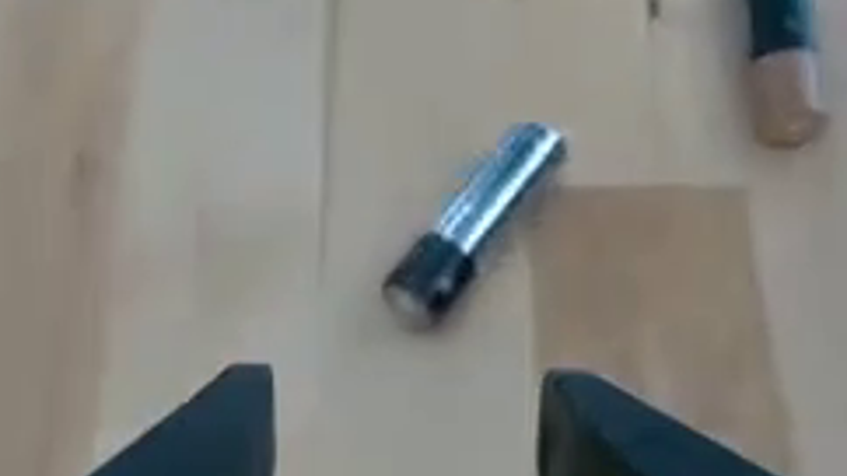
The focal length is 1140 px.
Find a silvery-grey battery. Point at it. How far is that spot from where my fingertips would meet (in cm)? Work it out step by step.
Where the fingertips would meet: pixel (416, 430), depth ≈ 11.0 cm
Silvery-grey battery: pixel (435, 271), depth ≈ 22.2 cm
Forward = object depth − fingertip depth = 22.2 − 11.0 = 11.2 cm
Right of the fingertips ≈ 1.4 cm
Down from the fingertips ≈ -1.1 cm
Distance = √(forward² + right² + down²) = √(11.2² + 1.4² + (-1.1)²) = 11.3 cm
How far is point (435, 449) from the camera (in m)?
0.22
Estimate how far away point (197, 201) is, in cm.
24.6
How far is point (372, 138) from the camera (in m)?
0.25
